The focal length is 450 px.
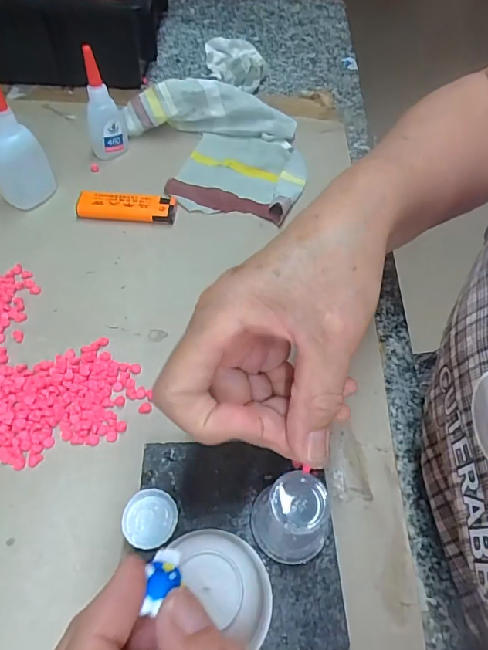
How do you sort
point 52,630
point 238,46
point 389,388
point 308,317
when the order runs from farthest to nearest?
point 238,46 > point 389,388 > point 52,630 > point 308,317

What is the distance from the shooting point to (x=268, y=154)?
422 mm

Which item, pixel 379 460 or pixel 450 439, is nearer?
pixel 450 439

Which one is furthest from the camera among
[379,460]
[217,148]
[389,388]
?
[217,148]

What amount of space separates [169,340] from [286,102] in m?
0.35

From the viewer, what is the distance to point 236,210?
387 millimetres

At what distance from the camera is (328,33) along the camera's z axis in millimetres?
645

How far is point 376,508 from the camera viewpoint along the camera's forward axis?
248 mm

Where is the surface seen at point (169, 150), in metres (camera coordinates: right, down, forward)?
(-0.075, -0.177, 0.451)

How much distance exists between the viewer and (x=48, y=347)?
0.30 m

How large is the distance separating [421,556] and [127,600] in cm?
17.9

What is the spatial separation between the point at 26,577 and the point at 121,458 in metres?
0.07

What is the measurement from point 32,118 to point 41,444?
14.26 inches

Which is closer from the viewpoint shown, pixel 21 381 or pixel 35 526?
pixel 35 526

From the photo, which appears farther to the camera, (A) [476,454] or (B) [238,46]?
(B) [238,46]

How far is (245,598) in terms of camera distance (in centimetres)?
17.6

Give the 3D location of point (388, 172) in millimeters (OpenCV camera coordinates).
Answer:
(72, -76, 223)

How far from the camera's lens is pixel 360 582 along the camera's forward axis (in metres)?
0.22

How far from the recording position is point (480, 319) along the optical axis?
0.678ft

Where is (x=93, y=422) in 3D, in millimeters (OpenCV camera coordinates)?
(-90, 59, 268)

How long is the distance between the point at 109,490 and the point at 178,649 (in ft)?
0.45

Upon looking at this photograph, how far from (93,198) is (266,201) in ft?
0.49

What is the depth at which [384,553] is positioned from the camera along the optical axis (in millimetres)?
232
